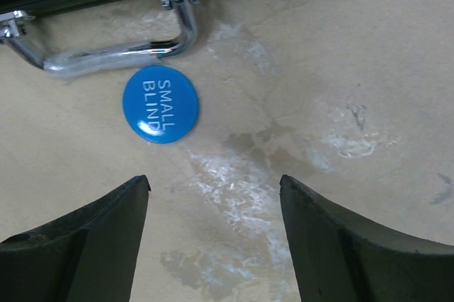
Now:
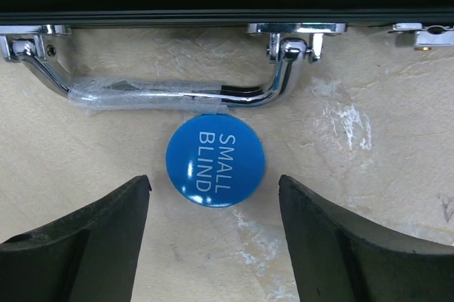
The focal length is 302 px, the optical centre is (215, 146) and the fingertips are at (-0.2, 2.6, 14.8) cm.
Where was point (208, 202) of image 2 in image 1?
[161, 139]
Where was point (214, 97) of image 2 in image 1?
[146, 51]
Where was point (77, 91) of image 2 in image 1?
[50, 63]
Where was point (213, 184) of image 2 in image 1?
[161, 123]
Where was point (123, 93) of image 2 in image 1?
[81, 59]
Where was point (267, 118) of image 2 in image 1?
[192, 63]
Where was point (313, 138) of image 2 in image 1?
[232, 73]
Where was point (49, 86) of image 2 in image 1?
[30, 63]
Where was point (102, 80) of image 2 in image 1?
[66, 53]
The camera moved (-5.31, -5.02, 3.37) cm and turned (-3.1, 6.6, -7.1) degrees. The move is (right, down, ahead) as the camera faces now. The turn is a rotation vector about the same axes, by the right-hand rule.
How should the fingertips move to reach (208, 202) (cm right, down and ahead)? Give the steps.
Same point in image 1: (161, 139)
Lens distortion: small
With the camera's turn undone = (161, 139) rotated by (3.1, -6.6, 7.1) degrees = (126, 113)
Shift in y = 113 - 202 = -89 px
Pixels from centre = 113 - 146 = -33 px
Depth = (focal length · move down - pixels from centre · move ahead) / shift = (302 · (-5.02) - (-33) · 3.37) / (-89) = (-1516.04 - (-111.21)) / (-89) = -1404.83 / (-89) = 15.8 cm
Right of the camera = (x - centre x) · depth / focal length = (208 - 215) · 15.8 / 302 = -0.4 cm
Down from the camera = (y - centre y) · depth / focal length = (202 - 146) · 15.8 / 302 = 2.9 cm
Offset = (right, down, depth) - fingertips = (-0.4, 2.9, 15.8) - (-0.2, 2.6, 14.8) = (-0.2, 0.3, 1.0) cm
Between the fingers? yes
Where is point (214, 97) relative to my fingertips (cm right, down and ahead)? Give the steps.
Same point in image 1: (146, 51)
Lens distortion: small
With the camera's turn undone = (146, 51) rotated by (3.1, -6.6, 7.1) degrees = (121, 19)
Shift in x = 121 - 214 = -93 px
Pixels from centre = 121 - 215 = -94 px
Depth = (focal length · move right - pixels from centre · move ahead) / shift = (302 · (-5.31) - (-94) · 3.37) / (-93) = (-1603.62 - (-316.78)) / (-93) = -1286.84 / (-93) = 13.8 cm
Right of the camera = (x - centre x) · depth / focal length = (214 - 215) · 13.8 / 302 = 0.0 cm
Down from the camera = (y - centre y) · depth / focal length = (97 - 146) · 13.8 / 302 = -2.2 cm
Offset = (right, down, depth) - fingertips = (0.0, -2.2, 13.8) - (-0.2, 2.6, 14.8) = (0.2, -4.8, -1.0) cm
Between the fingers? no
